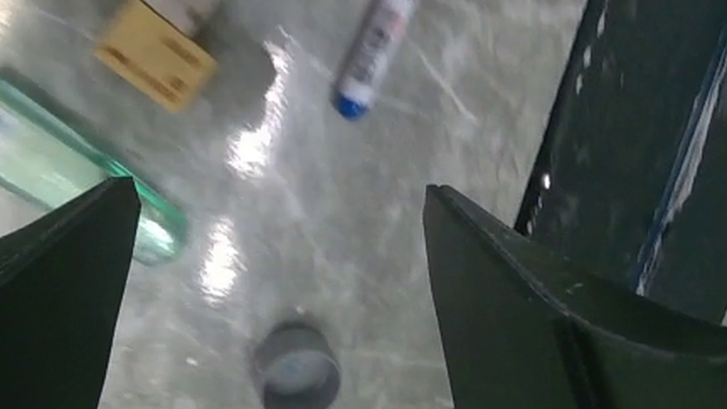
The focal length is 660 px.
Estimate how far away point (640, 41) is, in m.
0.261
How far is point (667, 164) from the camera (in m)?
0.278
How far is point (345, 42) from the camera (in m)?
0.230
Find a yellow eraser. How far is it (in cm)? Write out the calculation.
Position in the image: (142, 46)
Endpoints: (111, 23), (197, 90)
Apparent size = √((197 − 111)² + (90 − 23)²) = 109 px
Real size ≈ 3.3 cm
Distance from the camera = focal length × real size ÷ apparent size = 660 × 3.3 ÷ 109 = 20.0 cm
